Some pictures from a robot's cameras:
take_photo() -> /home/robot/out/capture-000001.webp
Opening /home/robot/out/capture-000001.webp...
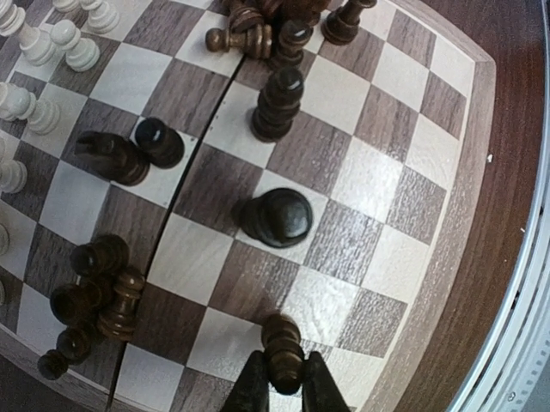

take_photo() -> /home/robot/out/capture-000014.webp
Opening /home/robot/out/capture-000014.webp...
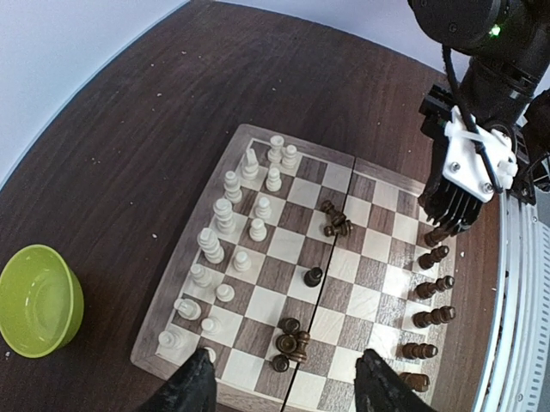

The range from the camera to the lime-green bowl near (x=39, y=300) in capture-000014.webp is 23.3 centimetres.
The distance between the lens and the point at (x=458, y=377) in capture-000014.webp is 25.1 centimetres.
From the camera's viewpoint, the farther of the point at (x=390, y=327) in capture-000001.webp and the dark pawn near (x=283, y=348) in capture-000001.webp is the point at (x=390, y=327) in capture-000001.webp.
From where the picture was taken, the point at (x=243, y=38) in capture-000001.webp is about 10.3 centimetres away.
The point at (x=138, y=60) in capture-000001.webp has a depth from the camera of 10.7 centimetres.
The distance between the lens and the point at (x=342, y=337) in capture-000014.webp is 24.2 centimetres.
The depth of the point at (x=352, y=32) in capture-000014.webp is 51.5 centimetres.
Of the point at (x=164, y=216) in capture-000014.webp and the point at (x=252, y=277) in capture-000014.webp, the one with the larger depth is the point at (x=164, y=216) in capture-000014.webp.
